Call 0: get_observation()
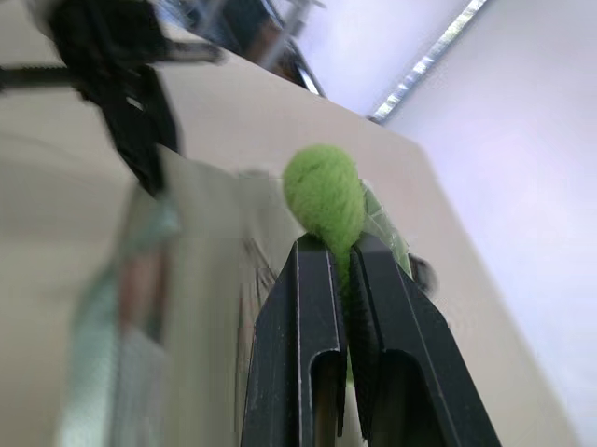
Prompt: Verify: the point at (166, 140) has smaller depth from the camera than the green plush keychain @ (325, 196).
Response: no

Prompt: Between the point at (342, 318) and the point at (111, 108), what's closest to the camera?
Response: Should be the point at (342, 318).

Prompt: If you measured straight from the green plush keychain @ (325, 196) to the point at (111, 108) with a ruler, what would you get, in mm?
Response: That's roughly 142 mm.

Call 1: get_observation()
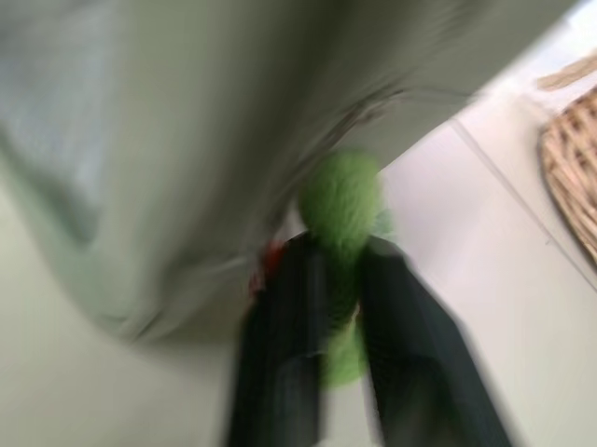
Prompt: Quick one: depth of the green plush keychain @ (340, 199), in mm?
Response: Approximately 83 mm.

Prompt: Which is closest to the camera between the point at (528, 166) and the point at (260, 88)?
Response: The point at (260, 88) is closer to the camera.

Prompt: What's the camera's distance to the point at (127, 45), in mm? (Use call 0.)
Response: Maybe 178 mm.

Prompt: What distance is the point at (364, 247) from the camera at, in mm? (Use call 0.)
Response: Approximately 81 mm.

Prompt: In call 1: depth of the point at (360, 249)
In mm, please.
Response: Approximately 82 mm.

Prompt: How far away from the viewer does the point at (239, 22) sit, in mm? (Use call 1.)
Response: About 76 mm.

